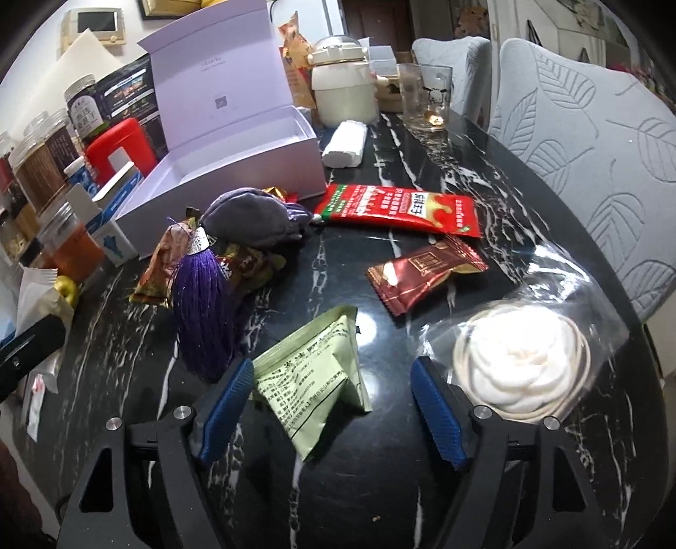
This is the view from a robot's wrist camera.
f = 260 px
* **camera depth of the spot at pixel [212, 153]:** 360 mm
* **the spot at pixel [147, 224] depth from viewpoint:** 210 mm
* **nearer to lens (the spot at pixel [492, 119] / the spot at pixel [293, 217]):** The spot at pixel [293, 217]
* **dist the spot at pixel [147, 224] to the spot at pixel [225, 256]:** 145 mm
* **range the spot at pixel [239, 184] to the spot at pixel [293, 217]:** 76 mm
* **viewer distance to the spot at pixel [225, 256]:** 147 mm
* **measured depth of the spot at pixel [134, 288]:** 207 mm
